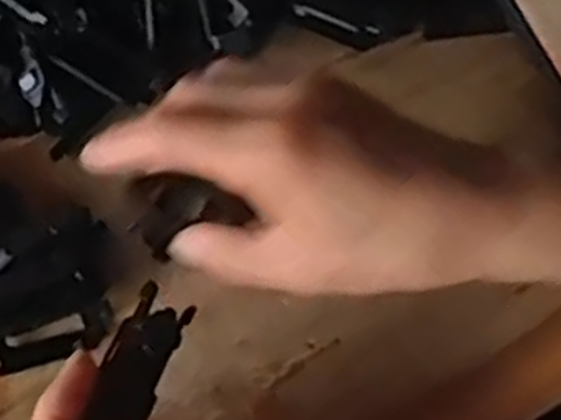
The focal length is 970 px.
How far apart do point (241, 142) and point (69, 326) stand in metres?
0.13

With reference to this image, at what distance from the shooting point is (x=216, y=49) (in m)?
0.43

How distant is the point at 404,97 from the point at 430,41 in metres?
0.03

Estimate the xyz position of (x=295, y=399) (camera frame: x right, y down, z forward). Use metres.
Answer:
(0.005, 0.073, 0.382)

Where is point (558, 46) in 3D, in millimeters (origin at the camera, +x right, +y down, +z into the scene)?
(117, -70, 424)

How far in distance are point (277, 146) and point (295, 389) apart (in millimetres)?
119

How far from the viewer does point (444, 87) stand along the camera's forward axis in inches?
17.40

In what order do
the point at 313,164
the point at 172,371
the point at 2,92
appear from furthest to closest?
the point at 2,92
the point at 172,371
the point at 313,164

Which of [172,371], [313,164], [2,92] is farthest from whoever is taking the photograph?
[2,92]

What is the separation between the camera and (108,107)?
0.42m

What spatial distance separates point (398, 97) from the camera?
0.44 meters

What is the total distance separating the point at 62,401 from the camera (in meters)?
0.31

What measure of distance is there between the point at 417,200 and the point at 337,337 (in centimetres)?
10.4

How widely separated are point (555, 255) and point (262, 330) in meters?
0.13

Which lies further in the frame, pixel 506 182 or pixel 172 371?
pixel 172 371

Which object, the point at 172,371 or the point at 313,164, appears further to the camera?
the point at 172,371

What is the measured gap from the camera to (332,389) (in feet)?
1.27

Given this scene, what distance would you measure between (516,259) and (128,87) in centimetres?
19.3

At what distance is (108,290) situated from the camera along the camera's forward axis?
39.9 cm

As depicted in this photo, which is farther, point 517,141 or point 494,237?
point 517,141

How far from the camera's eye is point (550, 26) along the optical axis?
0.43 m

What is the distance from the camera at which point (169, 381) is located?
0.38 m

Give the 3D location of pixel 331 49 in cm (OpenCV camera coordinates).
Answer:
(2.3, -7.6, 45.8)
